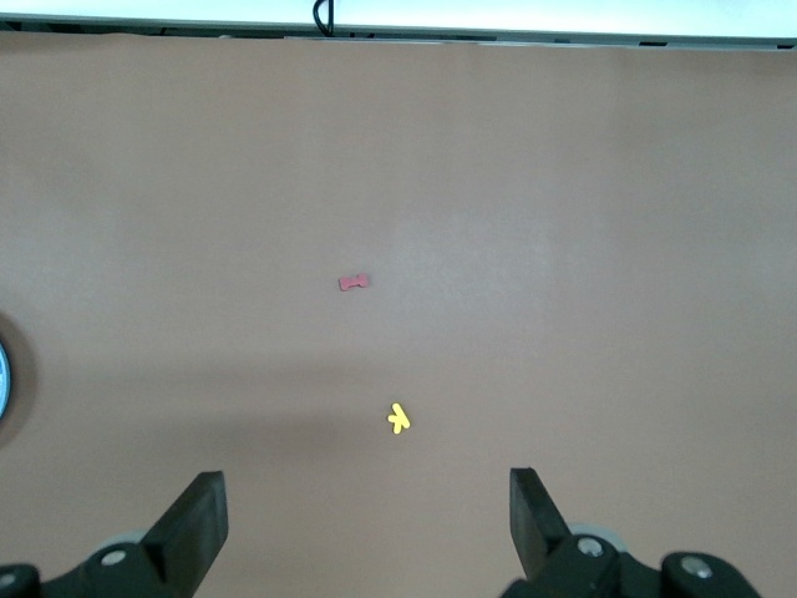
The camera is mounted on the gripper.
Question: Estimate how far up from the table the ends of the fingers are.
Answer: 0.438 meters.

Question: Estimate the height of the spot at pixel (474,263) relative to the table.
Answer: 0.000 meters.

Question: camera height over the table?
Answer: 0.601 meters.

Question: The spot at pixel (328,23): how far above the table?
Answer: 0.016 meters.

